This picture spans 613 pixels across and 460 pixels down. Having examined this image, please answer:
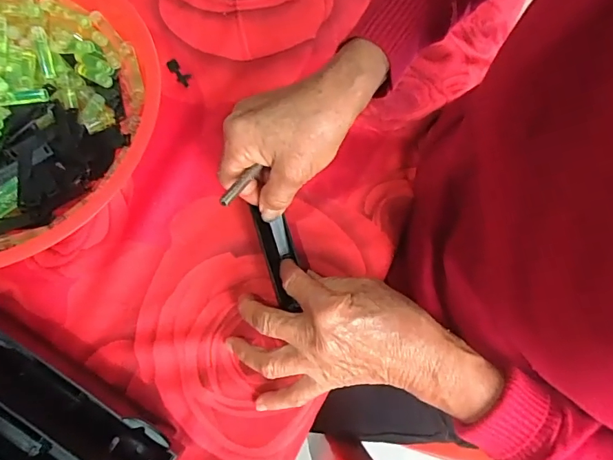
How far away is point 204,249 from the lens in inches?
14.55

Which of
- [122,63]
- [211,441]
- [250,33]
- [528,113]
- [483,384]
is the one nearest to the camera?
[528,113]

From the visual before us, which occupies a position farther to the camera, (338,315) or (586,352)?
(338,315)

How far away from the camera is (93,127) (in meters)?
0.364

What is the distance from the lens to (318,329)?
0.287 meters

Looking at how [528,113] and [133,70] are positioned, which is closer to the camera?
[528,113]

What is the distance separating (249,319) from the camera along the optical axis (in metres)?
0.326

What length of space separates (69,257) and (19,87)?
0.456 feet

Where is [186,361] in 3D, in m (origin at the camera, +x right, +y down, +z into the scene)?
(-0.090, 0.099, 0.342)

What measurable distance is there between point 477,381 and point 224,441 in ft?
0.597

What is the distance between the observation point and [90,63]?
36.6cm

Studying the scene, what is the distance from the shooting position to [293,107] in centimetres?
28.7

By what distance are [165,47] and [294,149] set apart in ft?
0.683

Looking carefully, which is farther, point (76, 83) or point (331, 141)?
point (76, 83)

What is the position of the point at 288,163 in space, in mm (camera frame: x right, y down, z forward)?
(-12, -44, 297)

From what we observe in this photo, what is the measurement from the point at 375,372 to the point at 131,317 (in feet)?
0.624

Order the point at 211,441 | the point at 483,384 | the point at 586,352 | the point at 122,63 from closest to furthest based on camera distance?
the point at 586,352
the point at 483,384
the point at 211,441
the point at 122,63

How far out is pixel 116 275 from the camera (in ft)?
1.179

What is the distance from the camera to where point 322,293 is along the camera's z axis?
296 mm

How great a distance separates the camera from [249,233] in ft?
1.230

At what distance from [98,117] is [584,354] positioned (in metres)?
0.365

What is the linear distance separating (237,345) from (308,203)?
12.9cm

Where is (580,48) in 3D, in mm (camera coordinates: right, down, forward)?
(122, -81, 203)
